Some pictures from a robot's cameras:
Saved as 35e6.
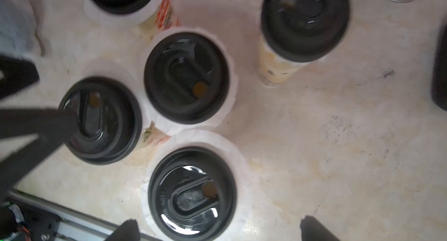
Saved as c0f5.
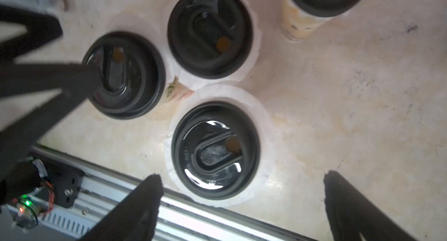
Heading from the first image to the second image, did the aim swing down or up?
down
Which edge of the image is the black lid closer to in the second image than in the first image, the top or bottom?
top
